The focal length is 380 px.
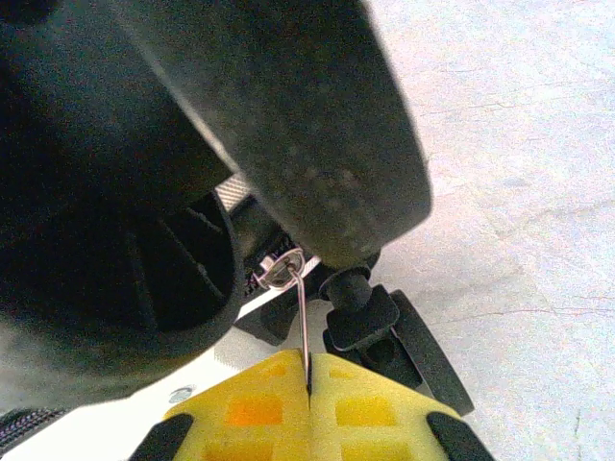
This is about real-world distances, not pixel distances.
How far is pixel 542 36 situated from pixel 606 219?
14.5cm

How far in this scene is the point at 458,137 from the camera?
244mm

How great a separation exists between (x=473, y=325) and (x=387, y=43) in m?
0.23

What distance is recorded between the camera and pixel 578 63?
23.8 cm

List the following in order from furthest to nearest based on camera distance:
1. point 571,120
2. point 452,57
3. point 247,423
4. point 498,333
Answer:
point 452,57
point 571,120
point 498,333
point 247,423

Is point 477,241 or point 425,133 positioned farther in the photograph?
point 425,133

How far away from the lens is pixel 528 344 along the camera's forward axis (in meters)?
0.18

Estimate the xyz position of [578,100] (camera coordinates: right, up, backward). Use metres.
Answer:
(0.166, 0.080, -0.226)

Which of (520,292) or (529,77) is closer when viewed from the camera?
(520,292)

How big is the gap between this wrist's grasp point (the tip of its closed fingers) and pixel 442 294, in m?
0.13

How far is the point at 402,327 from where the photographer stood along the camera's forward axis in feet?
0.53

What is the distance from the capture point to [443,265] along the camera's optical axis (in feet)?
0.69

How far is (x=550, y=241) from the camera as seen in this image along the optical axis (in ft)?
0.64

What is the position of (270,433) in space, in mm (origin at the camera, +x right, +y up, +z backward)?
(-5, -32, -59)

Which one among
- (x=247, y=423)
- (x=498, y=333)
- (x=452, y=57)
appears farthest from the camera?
(x=452, y=57)

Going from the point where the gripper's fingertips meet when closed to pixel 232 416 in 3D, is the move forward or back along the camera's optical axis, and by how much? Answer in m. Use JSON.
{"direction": "back", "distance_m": 0.025}

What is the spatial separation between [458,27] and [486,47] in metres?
0.03

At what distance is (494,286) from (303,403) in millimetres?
162

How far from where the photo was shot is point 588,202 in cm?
19.7

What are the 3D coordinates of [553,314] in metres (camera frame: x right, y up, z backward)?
(0.120, -0.040, -0.179)

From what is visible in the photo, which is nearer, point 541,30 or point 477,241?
point 477,241

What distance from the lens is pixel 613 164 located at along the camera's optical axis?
201 mm

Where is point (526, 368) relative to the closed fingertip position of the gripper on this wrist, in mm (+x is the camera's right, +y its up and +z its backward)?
(102, -28, -81)

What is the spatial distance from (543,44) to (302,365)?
0.28 m

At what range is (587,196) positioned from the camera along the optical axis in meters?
0.20

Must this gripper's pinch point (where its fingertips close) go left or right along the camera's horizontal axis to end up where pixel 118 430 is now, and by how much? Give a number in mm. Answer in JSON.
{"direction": "left", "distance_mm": 116}
